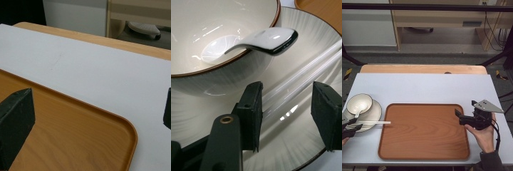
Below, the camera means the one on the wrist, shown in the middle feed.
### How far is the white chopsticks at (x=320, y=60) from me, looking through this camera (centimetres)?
It's roughly 13.8 centimetres from the lens.

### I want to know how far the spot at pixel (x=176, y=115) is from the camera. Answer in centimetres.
Roughly 14.7 centimetres.

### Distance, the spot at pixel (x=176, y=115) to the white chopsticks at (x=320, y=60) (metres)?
0.141 metres

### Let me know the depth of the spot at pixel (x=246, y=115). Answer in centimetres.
Estimated at 7.1 centimetres.

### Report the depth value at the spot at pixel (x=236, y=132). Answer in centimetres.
I'd say 6.1 centimetres.

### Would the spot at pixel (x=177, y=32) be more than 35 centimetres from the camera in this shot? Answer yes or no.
No

